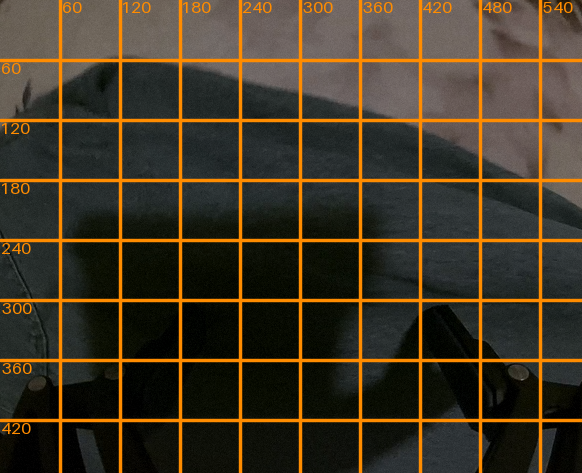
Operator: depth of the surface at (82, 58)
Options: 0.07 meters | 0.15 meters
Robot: 0.15 meters
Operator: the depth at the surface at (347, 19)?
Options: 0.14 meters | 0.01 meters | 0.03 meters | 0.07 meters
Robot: 0.14 meters
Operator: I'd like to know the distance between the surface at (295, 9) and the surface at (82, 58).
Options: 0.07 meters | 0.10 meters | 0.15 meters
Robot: 0.15 meters
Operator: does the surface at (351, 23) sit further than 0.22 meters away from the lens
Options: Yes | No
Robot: No
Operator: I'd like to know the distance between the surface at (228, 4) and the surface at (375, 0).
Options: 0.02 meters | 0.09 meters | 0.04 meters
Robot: 0.09 meters
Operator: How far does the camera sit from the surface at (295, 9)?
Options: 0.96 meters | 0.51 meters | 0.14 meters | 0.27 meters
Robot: 0.14 meters
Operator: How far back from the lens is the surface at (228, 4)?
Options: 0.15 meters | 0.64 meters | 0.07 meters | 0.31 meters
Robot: 0.15 meters
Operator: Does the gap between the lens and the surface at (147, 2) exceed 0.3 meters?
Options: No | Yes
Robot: No
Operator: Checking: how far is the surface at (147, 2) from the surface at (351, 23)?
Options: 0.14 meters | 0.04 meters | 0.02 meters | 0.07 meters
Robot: 0.14 meters
